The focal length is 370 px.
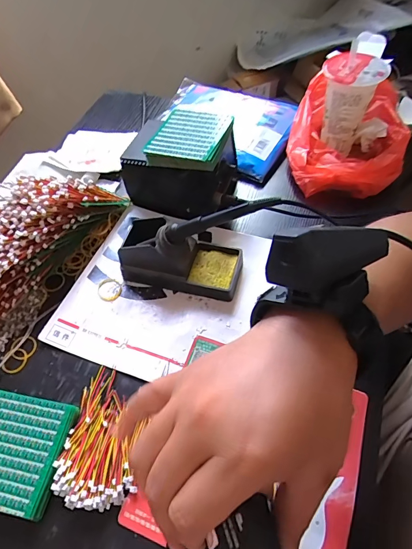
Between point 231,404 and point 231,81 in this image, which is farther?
point 231,81

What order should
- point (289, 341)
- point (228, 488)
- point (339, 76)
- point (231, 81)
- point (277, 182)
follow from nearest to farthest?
point (228, 488) < point (289, 341) < point (339, 76) < point (277, 182) < point (231, 81)

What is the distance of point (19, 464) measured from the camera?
1.171 feet

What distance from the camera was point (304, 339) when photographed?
0.201 meters

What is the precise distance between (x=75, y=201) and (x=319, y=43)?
35.72 inches

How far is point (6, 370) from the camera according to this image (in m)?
0.434

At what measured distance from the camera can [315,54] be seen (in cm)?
103.3

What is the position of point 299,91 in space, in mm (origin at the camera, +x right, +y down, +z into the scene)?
(315, -613, 1235)

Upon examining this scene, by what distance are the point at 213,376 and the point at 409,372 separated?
42.2 centimetres

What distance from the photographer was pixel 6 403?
1.278ft

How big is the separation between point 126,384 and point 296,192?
0.377 meters

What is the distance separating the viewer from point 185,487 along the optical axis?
174 mm

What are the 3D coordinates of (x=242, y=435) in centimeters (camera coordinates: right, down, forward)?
(1.7, 7.4, 16.9)

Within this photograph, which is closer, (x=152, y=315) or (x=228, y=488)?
(x=228, y=488)

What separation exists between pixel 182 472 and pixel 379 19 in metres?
1.400

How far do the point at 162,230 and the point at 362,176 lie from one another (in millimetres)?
303

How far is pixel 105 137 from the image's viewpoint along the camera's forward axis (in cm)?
68.8

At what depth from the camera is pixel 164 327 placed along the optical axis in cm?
45.3

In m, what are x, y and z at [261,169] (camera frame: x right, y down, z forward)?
(0.088, -0.167, 0.587)

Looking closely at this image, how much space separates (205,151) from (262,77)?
0.809 metres

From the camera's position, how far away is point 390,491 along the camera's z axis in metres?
0.449

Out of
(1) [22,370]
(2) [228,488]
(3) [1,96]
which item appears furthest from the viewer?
(3) [1,96]

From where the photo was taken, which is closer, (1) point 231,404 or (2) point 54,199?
(1) point 231,404
